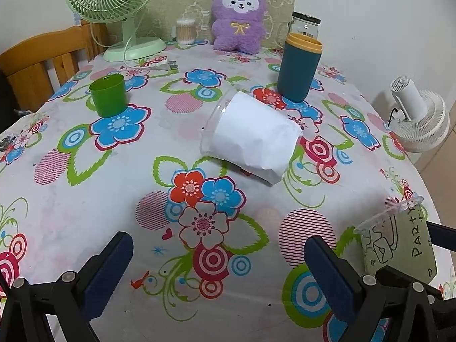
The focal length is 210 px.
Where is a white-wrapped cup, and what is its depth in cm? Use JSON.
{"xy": [245, 132], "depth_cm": 16.1}
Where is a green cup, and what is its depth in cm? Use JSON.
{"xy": [108, 92], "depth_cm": 22.5}
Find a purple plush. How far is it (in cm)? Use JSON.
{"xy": [240, 5], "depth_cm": 37.8}
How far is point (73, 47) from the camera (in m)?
0.45
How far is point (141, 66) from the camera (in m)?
0.38
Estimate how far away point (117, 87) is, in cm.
23.1
